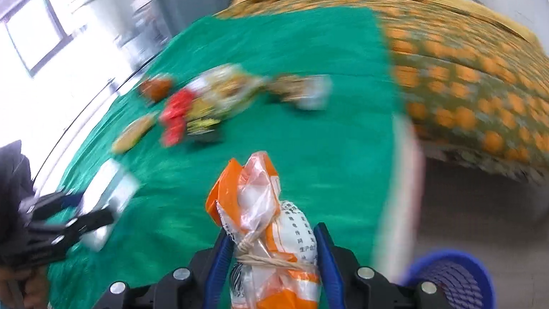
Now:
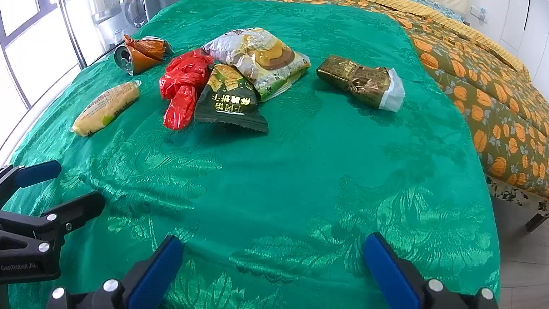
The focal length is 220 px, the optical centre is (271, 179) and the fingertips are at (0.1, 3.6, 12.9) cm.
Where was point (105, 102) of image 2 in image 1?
[133, 129]
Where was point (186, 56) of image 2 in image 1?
[181, 93]
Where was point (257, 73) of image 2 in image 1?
[221, 101]
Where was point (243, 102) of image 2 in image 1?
[209, 124]
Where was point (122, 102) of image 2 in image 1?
[144, 128]
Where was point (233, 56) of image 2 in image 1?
[207, 91]
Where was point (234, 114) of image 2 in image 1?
[204, 132]
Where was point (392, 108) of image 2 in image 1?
[313, 108]
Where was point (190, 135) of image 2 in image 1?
[182, 147]
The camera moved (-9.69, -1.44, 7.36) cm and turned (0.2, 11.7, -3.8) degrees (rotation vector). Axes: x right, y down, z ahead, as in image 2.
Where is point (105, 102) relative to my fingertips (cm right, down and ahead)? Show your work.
Same point in image 1: (133, 129)
Lens distortion: too large to triangulate
Depth ≈ 17.0 cm
Right of the camera ≈ -17.3 cm
Down from the camera ≈ -8.0 cm
From the fingertips = (right, down, depth) − fingertips = (-17.3, -8.0, 17.0) − (0.1, 3.6, 12.9) = (-17.4, -11.6, 4.1) cm
Would closing now pinch that exact spot? no
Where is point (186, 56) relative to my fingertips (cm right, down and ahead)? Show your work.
Same point in image 1: (181, 93)
Lens distortion: noticeable, but triangulation still works here
With the camera's turn undone = (181, 93) rotated by (-0.2, -11.7, 3.8) degrees = (130, 76)
Disparity in x = 130 − 186 = -56 px
Pixels from centre = 130 − 271 = -141 px
Depth = (focal length × move right − pixels from centre × move ahead) ÷ disparity = (220 × (-9.69) − (-141) × 7.36) ÷ (-56) = (-2131.8 − (-1037.76)) ÷ (-56) = -1094.04 ÷ (-56) = 19.5 cm
Right of the camera ≈ -9.0 cm
Down from the camera ≈ -13.1 cm
From the fingertips = (right, down, depth) − fingertips = (-9.0, -13.1, 19.5) − (0.1, 3.6, 12.9) = (-9.1, -16.7, 6.6) cm
Would closing now pinch that exact spot? no
